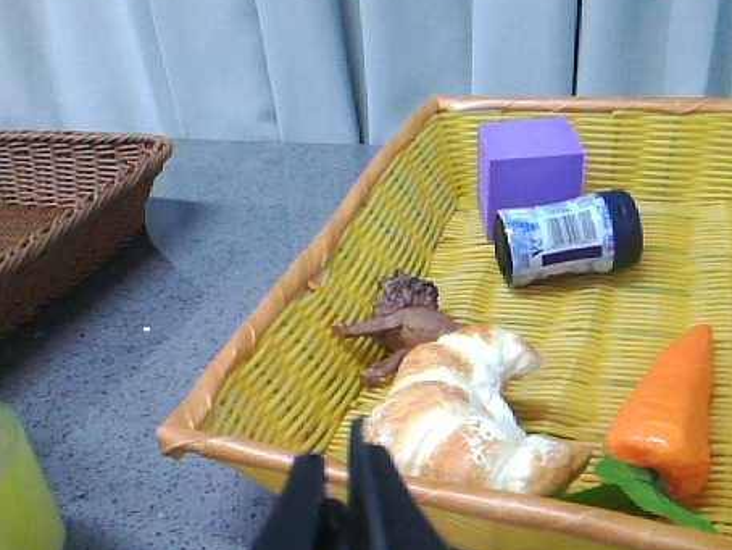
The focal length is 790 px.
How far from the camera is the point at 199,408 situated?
0.321m

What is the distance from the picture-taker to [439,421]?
0.315 m

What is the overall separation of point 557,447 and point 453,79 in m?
0.482

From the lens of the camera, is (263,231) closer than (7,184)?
Yes

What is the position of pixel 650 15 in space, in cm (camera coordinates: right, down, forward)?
(22.5, -20.5, 65.1)

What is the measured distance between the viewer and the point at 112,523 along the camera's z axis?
14.12 inches

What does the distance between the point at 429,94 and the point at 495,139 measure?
0.733 ft

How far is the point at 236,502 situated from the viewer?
1.197 feet

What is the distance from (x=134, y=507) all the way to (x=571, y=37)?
1.655 feet

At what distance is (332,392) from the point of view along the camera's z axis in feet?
1.320

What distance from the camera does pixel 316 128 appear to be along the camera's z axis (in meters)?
0.771

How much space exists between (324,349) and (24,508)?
175 mm

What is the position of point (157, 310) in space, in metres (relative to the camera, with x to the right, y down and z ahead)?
(-0.139, 0.024, 0.522)

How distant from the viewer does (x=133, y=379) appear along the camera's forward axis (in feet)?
1.492

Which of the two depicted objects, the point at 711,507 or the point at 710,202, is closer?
the point at 711,507

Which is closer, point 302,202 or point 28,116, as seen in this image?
point 302,202

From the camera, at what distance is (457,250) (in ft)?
1.752

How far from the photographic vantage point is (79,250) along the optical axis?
0.531m

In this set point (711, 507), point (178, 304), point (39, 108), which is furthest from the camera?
point (39, 108)

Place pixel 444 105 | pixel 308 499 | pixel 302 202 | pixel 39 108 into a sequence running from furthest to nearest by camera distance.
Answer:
pixel 39 108 > pixel 302 202 > pixel 444 105 > pixel 308 499

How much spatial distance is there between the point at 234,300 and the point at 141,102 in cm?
39.6

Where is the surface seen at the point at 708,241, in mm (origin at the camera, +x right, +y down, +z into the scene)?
(216, -21, 516)

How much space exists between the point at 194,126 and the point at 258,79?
0.097 meters
